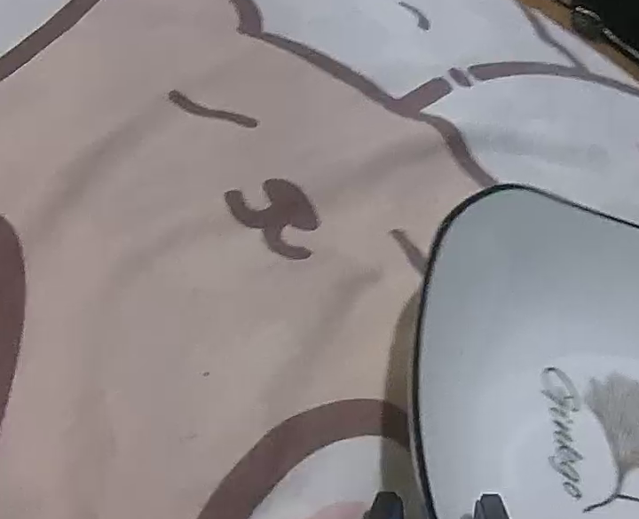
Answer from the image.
> What's the camera depth reading for the bear-print cloth at pixel (107,259)?
1: 2.0 cm 2: 19.3 cm 3: 4.2 cm 4: 9.0 cm
2
> What's the camera depth reading for the white bowl at pixel (622,383)?
1: 12.5 cm 2: 20.4 cm
2
> What's the camera depth reading for the point at (407,307)?
1: 30.8 cm 2: 15.2 cm 3: 21.6 cm
3
